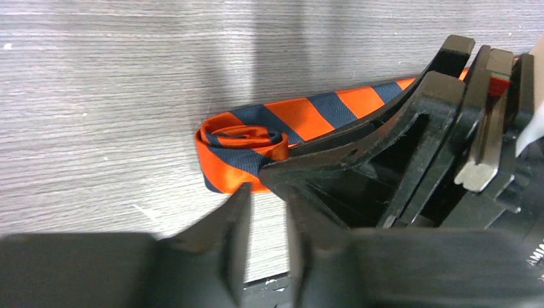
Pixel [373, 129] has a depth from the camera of 6 inches.
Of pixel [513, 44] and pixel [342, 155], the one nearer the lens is pixel [342, 155].
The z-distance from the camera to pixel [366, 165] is 4 inches.
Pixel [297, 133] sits 8 inches from the camera.
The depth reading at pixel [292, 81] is 8 inches.
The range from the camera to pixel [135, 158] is 7 inches.
